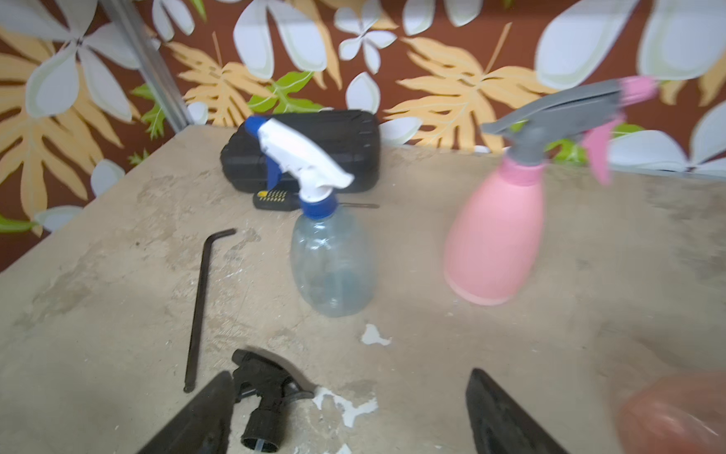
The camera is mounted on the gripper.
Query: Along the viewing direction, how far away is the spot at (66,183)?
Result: 49.0 cm
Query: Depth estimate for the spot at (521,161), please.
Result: 21.4 cm
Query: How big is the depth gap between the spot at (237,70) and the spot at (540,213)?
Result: 31.2 cm
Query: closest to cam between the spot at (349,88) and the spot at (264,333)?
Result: the spot at (264,333)
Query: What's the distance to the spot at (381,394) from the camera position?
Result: 25.8 cm
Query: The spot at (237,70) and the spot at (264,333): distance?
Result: 49.9 cm
